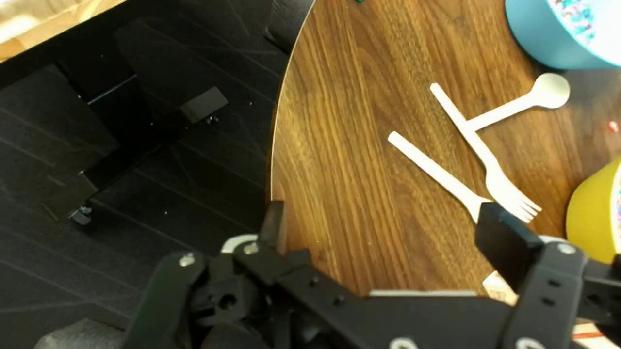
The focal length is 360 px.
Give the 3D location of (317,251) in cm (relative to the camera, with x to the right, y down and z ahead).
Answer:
(0.4, 5.8, 27.3)

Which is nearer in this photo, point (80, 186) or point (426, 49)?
point (426, 49)

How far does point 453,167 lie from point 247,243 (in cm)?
25.7

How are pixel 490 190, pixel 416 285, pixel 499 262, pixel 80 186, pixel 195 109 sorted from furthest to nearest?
pixel 195 109 > pixel 80 186 > pixel 490 190 > pixel 416 285 > pixel 499 262

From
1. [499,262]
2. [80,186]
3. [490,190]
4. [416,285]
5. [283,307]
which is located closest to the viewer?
[283,307]

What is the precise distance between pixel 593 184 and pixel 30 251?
1.35 meters

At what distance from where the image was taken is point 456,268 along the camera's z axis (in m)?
0.31

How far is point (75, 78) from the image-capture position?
0.54 metres

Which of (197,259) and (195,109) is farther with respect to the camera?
(195,109)

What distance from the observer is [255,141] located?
4.278 feet

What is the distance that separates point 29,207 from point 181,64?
2.176 ft

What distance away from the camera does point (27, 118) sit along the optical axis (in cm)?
112.3

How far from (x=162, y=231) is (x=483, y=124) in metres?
1.10

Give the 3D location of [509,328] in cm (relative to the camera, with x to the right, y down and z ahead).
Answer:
(4.1, 3.2, 7.4)

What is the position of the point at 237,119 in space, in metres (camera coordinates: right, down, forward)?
(-0.275, -0.205, 1.299)

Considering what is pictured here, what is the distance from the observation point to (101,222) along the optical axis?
1.13m

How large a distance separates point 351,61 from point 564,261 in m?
0.24

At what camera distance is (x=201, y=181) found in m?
1.23

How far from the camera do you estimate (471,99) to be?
344 mm

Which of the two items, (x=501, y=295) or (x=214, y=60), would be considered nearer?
(x=501, y=295)

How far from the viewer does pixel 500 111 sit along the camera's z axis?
1.110 ft

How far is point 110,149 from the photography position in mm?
1177

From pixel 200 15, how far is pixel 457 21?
1.21 metres
